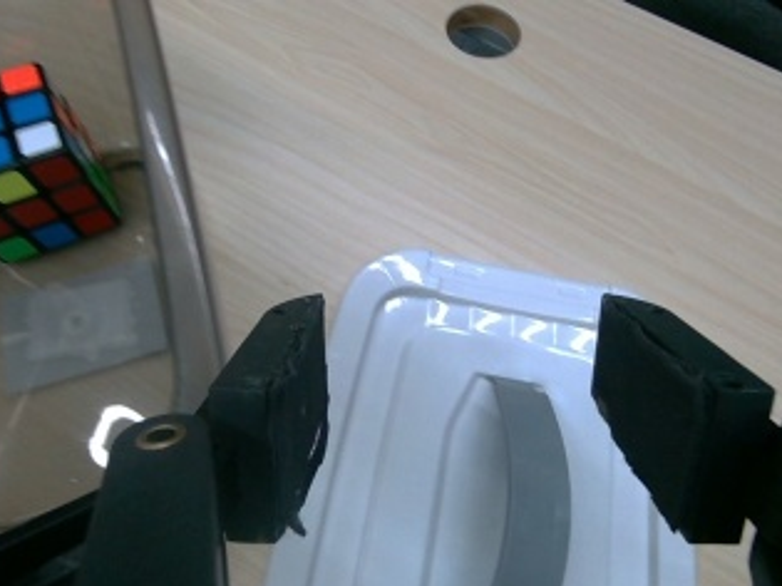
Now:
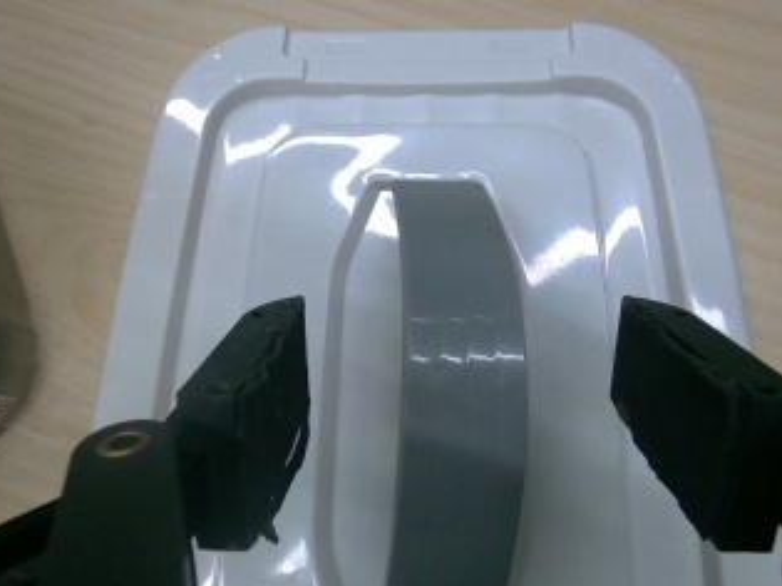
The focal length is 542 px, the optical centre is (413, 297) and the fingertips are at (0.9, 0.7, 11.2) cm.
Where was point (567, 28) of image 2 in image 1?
[608, 288]
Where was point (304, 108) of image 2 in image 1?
[436, 311]
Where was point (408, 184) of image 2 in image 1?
[500, 379]
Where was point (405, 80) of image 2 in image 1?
[504, 306]
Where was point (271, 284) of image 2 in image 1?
[402, 432]
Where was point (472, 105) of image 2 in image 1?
[543, 330]
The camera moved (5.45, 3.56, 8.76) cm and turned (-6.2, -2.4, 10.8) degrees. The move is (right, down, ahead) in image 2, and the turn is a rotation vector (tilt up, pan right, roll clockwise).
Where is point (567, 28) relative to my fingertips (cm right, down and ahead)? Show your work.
In image 1: (608, 288)
Lens distortion: small
With the camera's turn undone = (608, 288) rotated by (6.2, 2.4, -10.8) degrees = (625, 189)
Shift in y = 189 - 28 = 161 px
Pixels from centre = 189 - 297 = -108 px
Depth = (focal length × move down - pixels from centre × move ahead) / shift = (542 × 3.56 - (-108) × 8.76) / 161 = (1929.52 - (-946.08)) / 161 = 2875.6 / 161 = 17.9 cm
Right of the camera = (x - centre x) × depth / focal length = (567 - 413) × 17.9 / 542 = 5.1 cm
Down from the camera = (y - centre y) × depth / focal length = (28 - 297) × 17.9 / 542 = -8.9 cm
Offset = (right, down, depth) - fingertips = (5.1, -8.9, 17.9) - (0.9, 0.7, 11.2) = (4.2, -9.6, 6.7) cm
Between the fingers? no
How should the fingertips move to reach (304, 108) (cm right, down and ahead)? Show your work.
In image 1: (436, 311)
Lens distortion: small
With the camera's turn undone = (436, 311) rotated by (6.2, 2.4, -10.8) degrees = (455, 246)
Shift in x = 455 - 304 = 151 px
Pixels from centre = 455 - 413 = 42 px
Depth = (focal length × move right - pixels from centre × move ahead) / shift = (542 × 5.45 - 42 × 8.76) / 151 = (2953.9 - 367.92) / 151 = 2585.98 / 151 = 17.1 cm
Right of the camera = (x - centre x) × depth / focal length = (304 - 413) × 17.1 / 542 = -3.4 cm
Down from the camera = (y - centre y) × depth / focal length = (108 - 297) × 17.1 / 542 = -6.0 cm
Offset = (right, down, depth) - fingertips = (-3.4, -6.0, 17.1) - (0.9, 0.7, 11.2) = (-4.3, -6.7, 5.9) cm
Between the fingers? no
